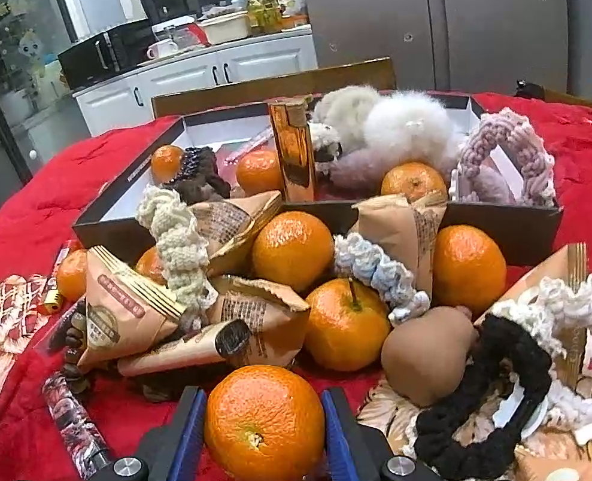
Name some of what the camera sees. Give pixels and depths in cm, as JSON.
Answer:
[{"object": "brown gourd", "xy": [428, 357], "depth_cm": 12.6}]

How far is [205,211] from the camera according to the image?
17.3 cm

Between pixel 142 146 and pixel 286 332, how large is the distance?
42.6cm

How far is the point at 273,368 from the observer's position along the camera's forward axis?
0.361 ft

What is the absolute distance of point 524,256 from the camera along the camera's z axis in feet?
0.600

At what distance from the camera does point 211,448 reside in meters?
0.097

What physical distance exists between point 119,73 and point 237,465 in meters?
1.985

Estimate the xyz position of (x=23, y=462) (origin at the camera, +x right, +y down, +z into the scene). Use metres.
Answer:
(-0.138, 0.107, 0.123)

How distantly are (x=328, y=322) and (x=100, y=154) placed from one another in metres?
0.495

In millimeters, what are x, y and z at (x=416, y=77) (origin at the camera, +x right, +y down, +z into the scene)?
(405, -554, 1103)

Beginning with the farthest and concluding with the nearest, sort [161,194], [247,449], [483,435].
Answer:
[161,194] > [483,435] > [247,449]

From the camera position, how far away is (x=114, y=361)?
0.495 ft

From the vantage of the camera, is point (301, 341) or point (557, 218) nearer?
point (301, 341)

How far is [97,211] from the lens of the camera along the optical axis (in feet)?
0.846

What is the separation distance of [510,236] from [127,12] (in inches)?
91.39

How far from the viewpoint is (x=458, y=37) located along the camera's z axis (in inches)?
38.55

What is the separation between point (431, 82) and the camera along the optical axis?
1101 millimetres

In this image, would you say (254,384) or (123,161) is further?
(123,161)
